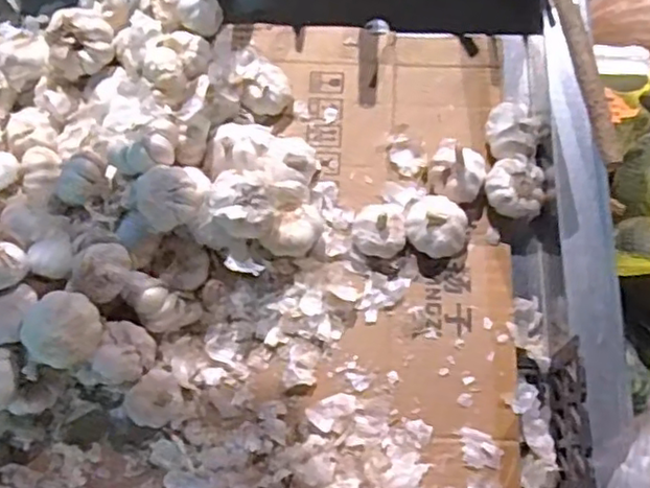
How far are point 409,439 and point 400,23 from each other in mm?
438

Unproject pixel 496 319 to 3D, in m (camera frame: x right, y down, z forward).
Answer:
(0.160, 0.070, 0.610)

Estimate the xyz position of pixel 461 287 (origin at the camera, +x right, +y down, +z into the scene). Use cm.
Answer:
(13.0, 4.2, 62.6)

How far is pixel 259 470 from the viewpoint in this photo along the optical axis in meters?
0.576

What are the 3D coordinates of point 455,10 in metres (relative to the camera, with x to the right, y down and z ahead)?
(0.139, -0.249, 0.708)

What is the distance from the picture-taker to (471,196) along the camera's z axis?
63.9 centimetres

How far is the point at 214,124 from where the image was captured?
657 millimetres

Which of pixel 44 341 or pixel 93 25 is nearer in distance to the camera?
pixel 44 341

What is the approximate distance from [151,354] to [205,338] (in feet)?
0.174

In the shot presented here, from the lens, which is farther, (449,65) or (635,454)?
(449,65)

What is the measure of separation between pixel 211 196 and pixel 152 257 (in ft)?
0.289

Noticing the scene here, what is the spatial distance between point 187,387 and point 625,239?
1.475 ft

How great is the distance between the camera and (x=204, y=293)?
61.9cm

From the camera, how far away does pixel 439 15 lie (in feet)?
2.340

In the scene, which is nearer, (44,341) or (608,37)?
(44,341)

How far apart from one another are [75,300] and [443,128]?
39.3cm

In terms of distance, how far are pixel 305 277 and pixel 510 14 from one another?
1.157 feet

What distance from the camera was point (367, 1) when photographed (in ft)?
2.384

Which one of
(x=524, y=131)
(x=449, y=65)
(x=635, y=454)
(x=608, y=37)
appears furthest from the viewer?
(x=608, y=37)

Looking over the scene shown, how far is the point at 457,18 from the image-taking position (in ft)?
2.330

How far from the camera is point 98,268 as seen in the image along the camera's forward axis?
0.562 m

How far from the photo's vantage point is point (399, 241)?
2.036 feet

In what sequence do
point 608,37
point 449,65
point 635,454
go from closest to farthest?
point 635,454 → point 449,65 → point 608,37
